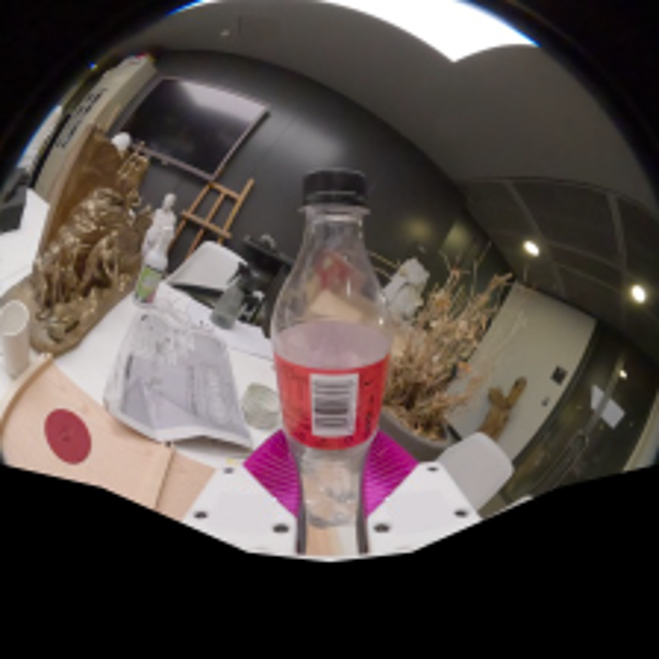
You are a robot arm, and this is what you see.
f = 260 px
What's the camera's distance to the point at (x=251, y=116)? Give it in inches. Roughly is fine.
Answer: 62 in
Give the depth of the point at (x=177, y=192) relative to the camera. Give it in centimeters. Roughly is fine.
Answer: 174 cm
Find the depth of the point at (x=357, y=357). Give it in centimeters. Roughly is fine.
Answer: 9 cm
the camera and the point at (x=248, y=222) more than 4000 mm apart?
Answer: nope
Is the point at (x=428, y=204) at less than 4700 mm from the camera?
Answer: yep
